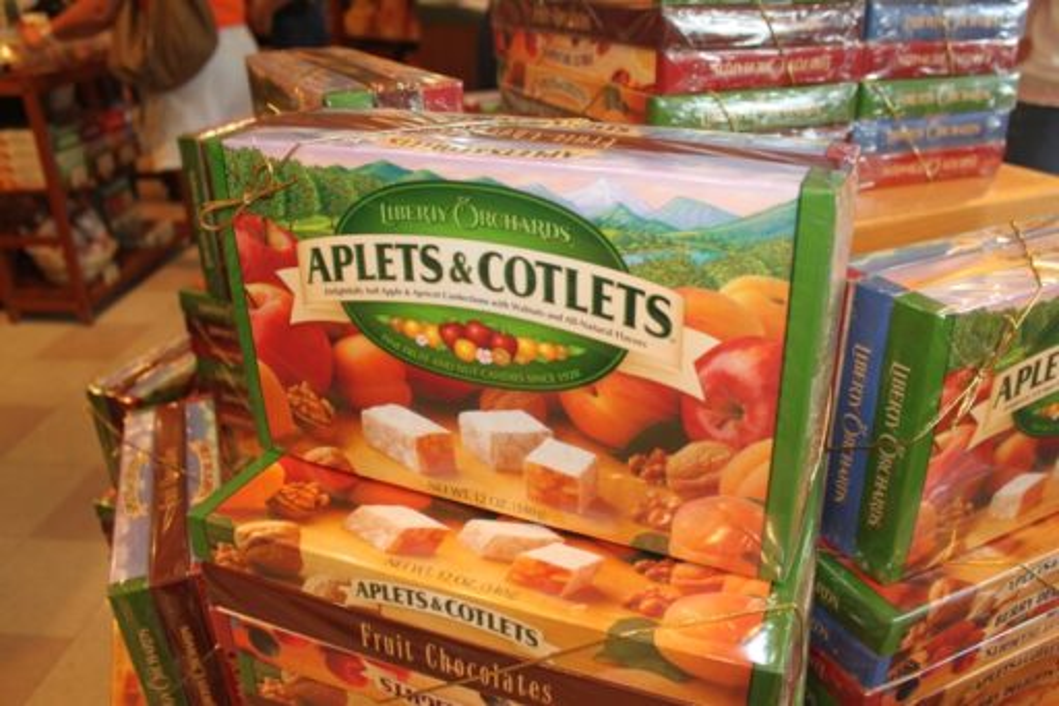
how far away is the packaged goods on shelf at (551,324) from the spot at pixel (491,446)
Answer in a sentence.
Measured point to point, the spot at pixel (491,446) and the packaged goods on shelf at (551,324) are 6.1cm apart.
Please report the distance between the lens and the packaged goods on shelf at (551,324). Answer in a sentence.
From where the picture was taken, the packaged goods on shelf at (551,324) is about 52.6cm away.
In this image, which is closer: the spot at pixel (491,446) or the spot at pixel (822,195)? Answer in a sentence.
The nearer to the camera, of the spot at pixel (491,446) and the spot at pixel (822,195), is the spot at pixel (822,195).
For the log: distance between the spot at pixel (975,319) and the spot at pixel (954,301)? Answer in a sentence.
A string stretched from the spot at pixel (975,319) to the spot at pixel (954,301) would measure 1.1cm.
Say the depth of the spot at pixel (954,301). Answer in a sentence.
The spot at pixel (954,301) lies at roughly 53.3cm from the camera.
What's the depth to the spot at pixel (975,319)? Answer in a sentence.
From the viewpoint of this photo, the spot at pixel (975,319) is 52.7cm away.
